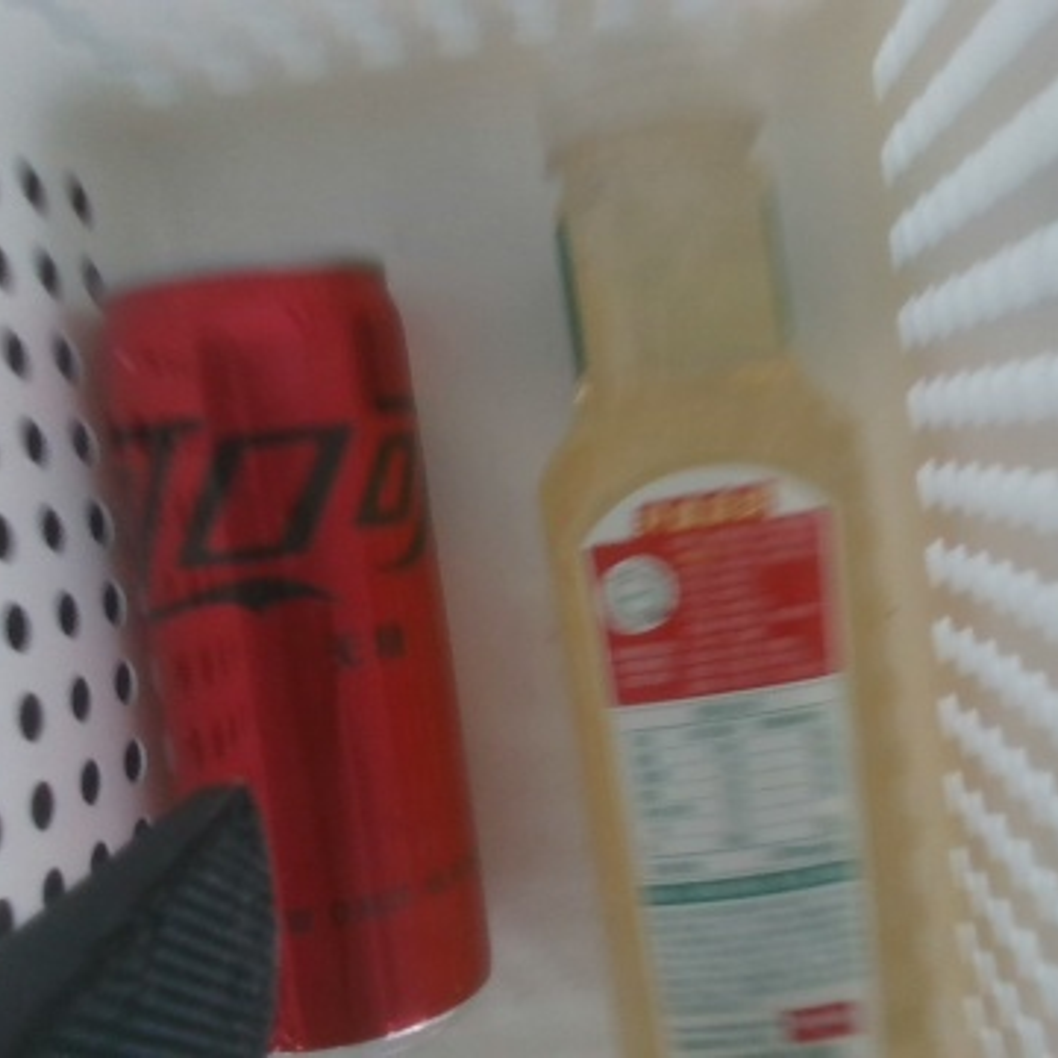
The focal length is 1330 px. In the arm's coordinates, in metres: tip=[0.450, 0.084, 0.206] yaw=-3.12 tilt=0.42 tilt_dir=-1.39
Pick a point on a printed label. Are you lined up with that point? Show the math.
Printed label: at (733, 648)
Spot straight below the gripper: (721, 730)
Error right in the image ~ 0.002 m
Error up in the image ~ 0.013 m
Image right, in the arm's axes = (cos(yaw), sin(yaw)) = (cos(-3.12), sin(-3.12)) = (-1.000, -0.022)
Image up, in the arm's axes = (-sin(yaw), cos(yaw)) = (0.022, -1.000)
Move = error right * image right + error up * image up = 0.002 * (-1.000, -0.022) + 0.013 * (0.022, -1.000) = (-0.002, -0.013) m
Target = tip + move = (0.450, 0.084) + (-0.002, -0.013) = (0.448, 0.071) m
Distance to move = sqrt((-0.002)**2 + (-0.013)**2) = 0.013 m
Lined up (within 0.02 m)? 0.013 < 0.02, so yes
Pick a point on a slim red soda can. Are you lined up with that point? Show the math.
Slim red soda can: at (307, 630)
Spot straight below the gripper: (721, 730)
Error right in the image ~ -0.070 m
Error up in the image ~ 0.018 m
Image right, in the arm's axes = (cos(yaw), sin(yaw)) = (cos(-3.12), sin(-3.12)) = (-1.000, -0.022)
Image up, in the arm's axes = (-sin(yaw), cos(yaw)) = (0.022, -1.000)
Move = error right * image right + error up * image up = -0.070 * (-1.000, -0.022) + 0.018 * (0.022, -1.000) = (0.070, -0.016) m
Target = tip + move = (0.450, 0.084) + (0.070, -0.016) = (0.520, 0.068) m
Distance to move = sqrt(0.070**2 + (-0.016)**2) = 0.072 m
Lined up (within 0.02 m)? 0.072 >= 0.02, so no
